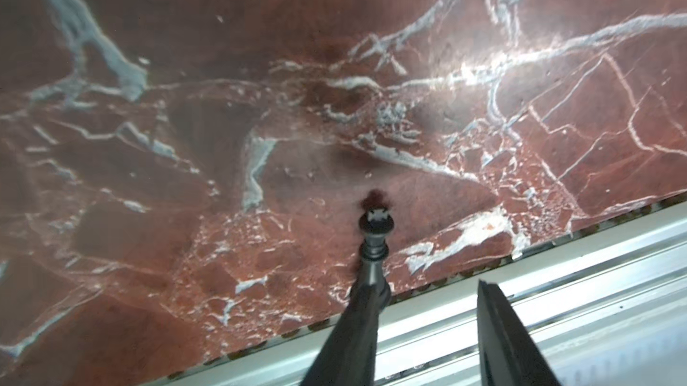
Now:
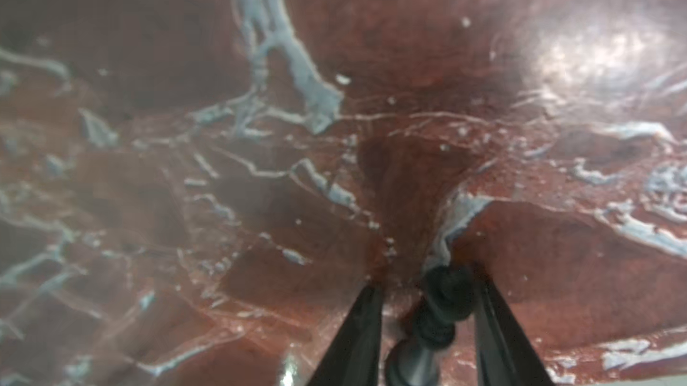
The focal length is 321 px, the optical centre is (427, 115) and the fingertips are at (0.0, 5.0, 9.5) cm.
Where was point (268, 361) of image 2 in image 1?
[130, 317]
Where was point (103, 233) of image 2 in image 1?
out of view
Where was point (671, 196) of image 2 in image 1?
[396, 126]
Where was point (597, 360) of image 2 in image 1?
[403, 265]
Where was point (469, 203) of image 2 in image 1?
[262, 145]
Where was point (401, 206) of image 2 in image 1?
[212, 152]
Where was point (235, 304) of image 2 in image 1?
[89, 261]
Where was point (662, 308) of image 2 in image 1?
[429, 213]
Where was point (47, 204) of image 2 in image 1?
out of view
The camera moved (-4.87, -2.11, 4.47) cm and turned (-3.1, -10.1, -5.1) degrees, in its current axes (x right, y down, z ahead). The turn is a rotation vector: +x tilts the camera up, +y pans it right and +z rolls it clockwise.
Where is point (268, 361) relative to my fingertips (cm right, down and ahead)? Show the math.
Match in image 1: (130, 317)
Lens distortion: small
With the camera's turn undone = (130, 317) rotated by (3.1, 10.1, 5.1) degrees = (214, 249)
Disparity in y = 249 − 361 = -112 px
Pixels from centre = 249 − 115 = 134 px
Depth = (focal length × move down − pixels from centre × move ahead) / disparity = (321 × (-2.11) − 134 × 4.47) / (-112) = (-677.31 − 598.98) / (-112) = -1276.29 / (-112) = 11.4 cm
Right of the camera ≈ -5.7 cm
Down from the camera ≈ 8.2 cm
From the fingertips = (right, down, depth) − fingertips = (-5.7, 8.2, 11.4) − (0.0, 5.0, 9.5) = (-5.7, 3.2, 1.9) cm
Between the fingers? no
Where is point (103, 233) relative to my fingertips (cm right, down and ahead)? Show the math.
Match in image 1: out of view, so can't triangulate
Depth ≈ 8.5 cm
Right of the camera ≈ -8.7 cm
Down from the camera ≈ 2.9 cm
From the fingertips = (right, down, depth) − fingertips = (-8.7, 2.9, 8.5) − (0.0, 5.0, 9.5) = (-8.7, -2.1, -1.0) cm
Between the fingers? no
